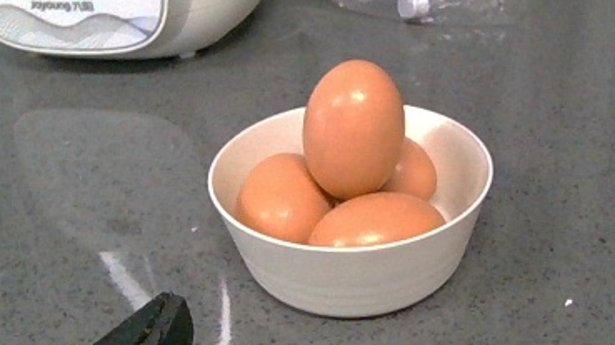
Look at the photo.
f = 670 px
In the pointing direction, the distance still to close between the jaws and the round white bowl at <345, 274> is 11.0 cm.
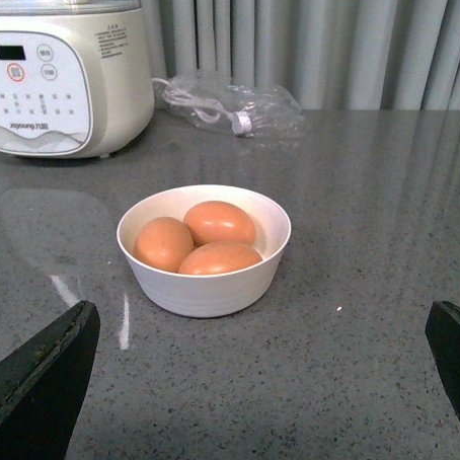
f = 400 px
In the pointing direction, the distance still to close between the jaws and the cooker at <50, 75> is 35.6 cm.
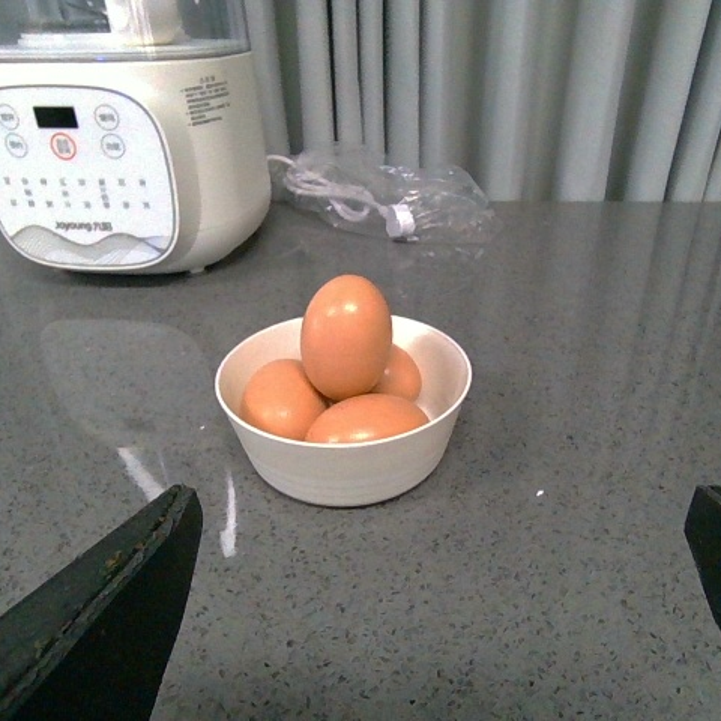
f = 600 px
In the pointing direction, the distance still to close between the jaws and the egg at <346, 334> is 15.4 cm.
